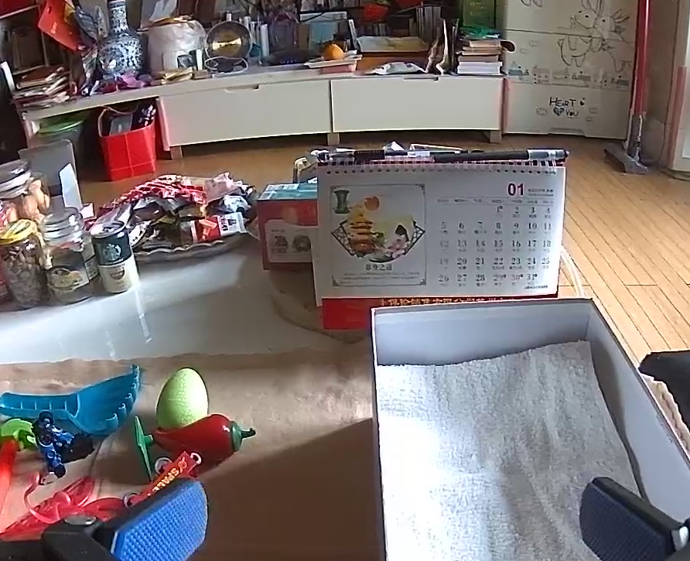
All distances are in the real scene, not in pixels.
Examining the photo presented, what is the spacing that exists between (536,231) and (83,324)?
1.964 ft

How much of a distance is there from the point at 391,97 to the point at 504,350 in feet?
6.70

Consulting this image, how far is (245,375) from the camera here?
61.6cm

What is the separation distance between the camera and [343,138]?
2497 millimetres

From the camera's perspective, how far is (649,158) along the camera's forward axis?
2.25m

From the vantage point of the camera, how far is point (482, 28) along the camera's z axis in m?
2.35

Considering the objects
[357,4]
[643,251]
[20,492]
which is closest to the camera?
[20,492]

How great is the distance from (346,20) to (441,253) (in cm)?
240.9

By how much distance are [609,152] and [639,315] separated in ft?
4.28

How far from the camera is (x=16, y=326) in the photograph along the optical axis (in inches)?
29.96

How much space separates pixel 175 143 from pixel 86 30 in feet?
2.92

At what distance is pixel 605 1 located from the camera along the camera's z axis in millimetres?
2227

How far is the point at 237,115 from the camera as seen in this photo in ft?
7.92

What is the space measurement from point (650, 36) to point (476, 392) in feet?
7.73

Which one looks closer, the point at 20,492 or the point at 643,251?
the point at 20,492

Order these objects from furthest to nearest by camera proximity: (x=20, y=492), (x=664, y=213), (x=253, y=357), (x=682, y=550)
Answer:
(x=664, y=213) → (x=253, y=357) → (x=20, y=492) → (x=682, y=550)

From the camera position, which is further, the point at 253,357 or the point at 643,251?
the point at 643,251

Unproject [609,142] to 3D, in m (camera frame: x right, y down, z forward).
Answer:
(1.242, -0.690, 2.512)

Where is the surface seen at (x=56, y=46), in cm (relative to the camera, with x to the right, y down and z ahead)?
(-149.7, -123.7, 254.0)

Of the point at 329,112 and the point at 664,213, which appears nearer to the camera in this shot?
the point at 664,213

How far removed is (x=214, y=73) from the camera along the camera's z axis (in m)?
2.43

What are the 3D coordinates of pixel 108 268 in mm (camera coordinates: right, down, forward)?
(-345, -24, 796)

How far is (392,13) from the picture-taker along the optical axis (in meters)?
2.62
